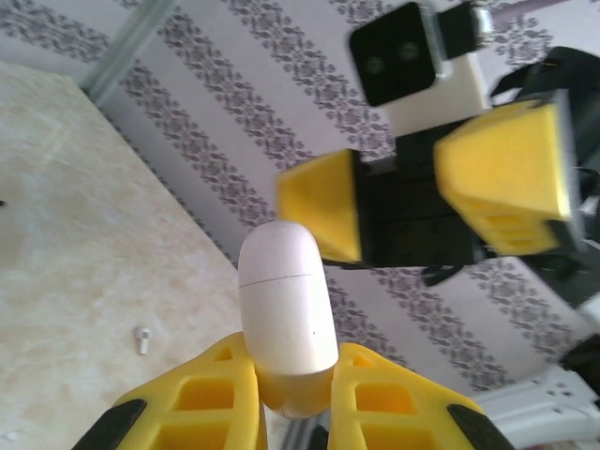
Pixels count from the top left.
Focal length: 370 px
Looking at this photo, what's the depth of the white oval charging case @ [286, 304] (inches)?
Around 3.0 in

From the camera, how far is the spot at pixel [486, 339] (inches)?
Around 26.7 in

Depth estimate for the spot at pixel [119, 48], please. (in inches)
Around 28.6 in

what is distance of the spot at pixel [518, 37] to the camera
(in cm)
Around 57.7 cm

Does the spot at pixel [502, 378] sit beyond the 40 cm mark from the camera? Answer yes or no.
Yes

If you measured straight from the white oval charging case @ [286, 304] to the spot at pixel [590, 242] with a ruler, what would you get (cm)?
Around 24.7 cm

